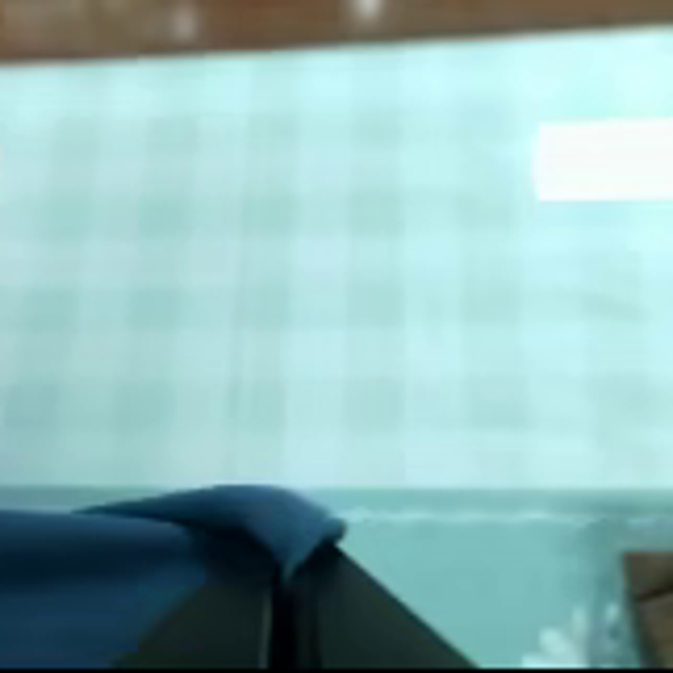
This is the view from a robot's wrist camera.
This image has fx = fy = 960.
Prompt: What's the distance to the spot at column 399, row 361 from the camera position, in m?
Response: 0.642 m

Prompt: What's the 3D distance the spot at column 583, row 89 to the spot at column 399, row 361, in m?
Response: 0.252 m

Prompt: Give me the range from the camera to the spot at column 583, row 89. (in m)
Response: 0.720 m

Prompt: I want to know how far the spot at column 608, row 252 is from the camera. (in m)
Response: 0.663 m

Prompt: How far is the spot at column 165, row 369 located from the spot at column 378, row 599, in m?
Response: 0.517 m

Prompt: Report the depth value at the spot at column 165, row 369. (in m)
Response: 0.655 m

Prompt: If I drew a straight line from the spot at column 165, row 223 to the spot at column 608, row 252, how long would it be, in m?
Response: 0.314 m

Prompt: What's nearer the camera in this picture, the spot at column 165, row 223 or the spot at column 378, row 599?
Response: the spot at column 378, row 599

